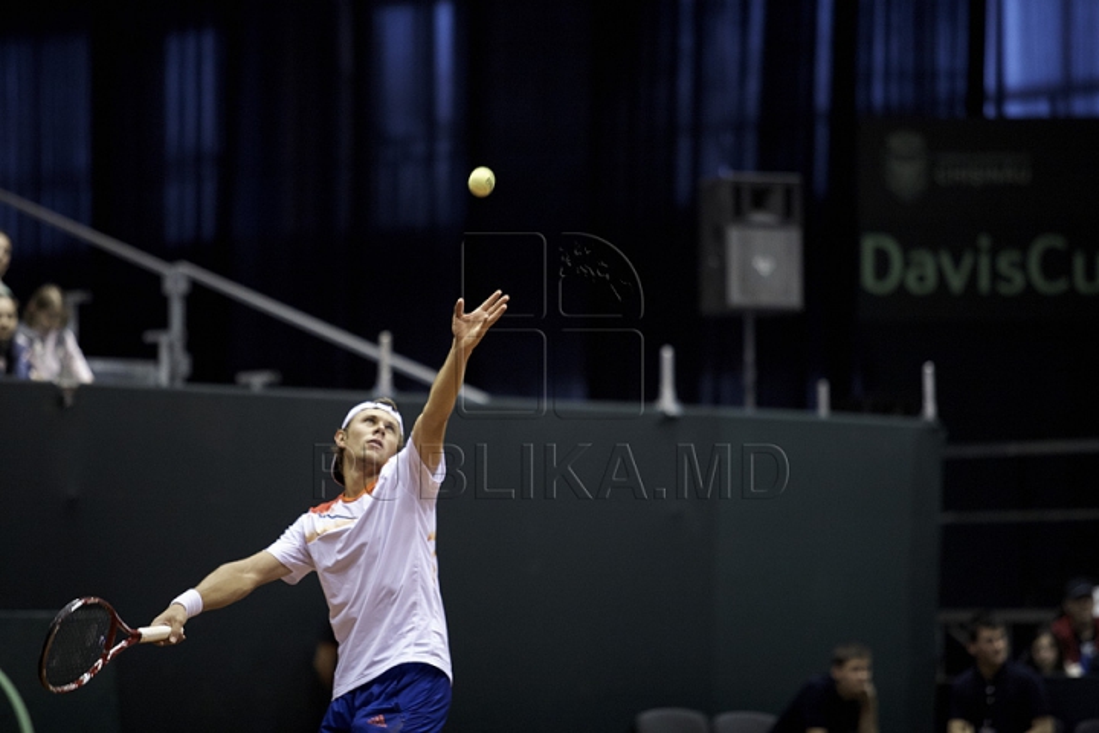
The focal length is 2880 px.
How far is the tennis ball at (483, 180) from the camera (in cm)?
1085.2
